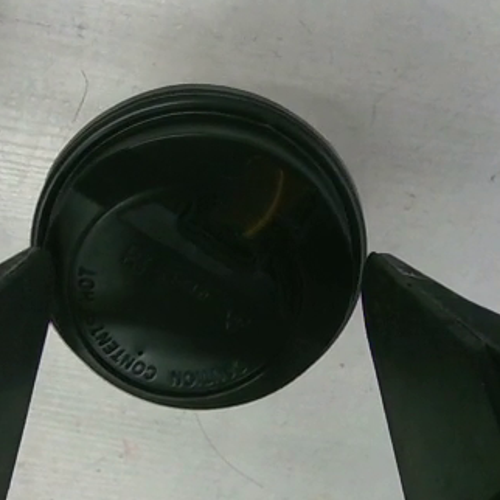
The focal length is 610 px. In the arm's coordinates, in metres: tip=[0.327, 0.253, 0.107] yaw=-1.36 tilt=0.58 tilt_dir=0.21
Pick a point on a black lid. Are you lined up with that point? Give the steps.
Black lid: at (201, 227)
Going straight down, the gripper lands at: (205, 264)
Offset right in the image ≈ -0.001 m
Offset up in the image ≈ 0.010 m
Image right, in the arm's axes = (cos(yaw), sin(yaw)) = (cos(-1.36), sin(-1.36)) = (0.209, -0.978)
Image up, in the arm's axes = (-sin(yaw), cos(yaw)) = (0.978, 0.209)
Move = offset right · image right + offset up · image up = -0.001 · (0.209, -0.978) + 0.010 · (0.978, 0.209) = (0.010, 0.003) m
Goal = tip + move = (0.327, 0.253) + (0.010, 0.003) = (0.337, 0.256) m
Distance to move = √(0.010² + 0.003²) = 0.010 m
Lined up (within 0.02 m)? 0.010 < 0.02, so yes
